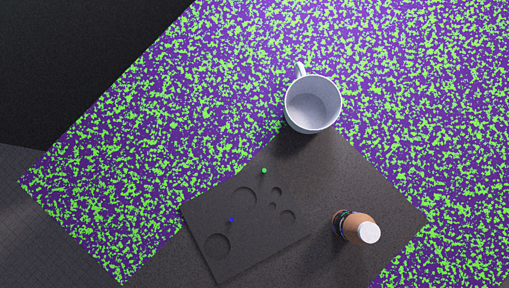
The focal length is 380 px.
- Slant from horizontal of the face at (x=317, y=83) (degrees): 86
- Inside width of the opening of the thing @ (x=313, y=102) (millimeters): 94
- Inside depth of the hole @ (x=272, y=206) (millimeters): 4
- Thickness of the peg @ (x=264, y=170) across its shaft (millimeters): 8
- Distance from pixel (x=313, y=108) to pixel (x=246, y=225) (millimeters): 255
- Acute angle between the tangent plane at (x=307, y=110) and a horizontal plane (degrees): 0
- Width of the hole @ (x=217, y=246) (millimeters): 49
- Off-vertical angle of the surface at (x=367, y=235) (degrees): 90
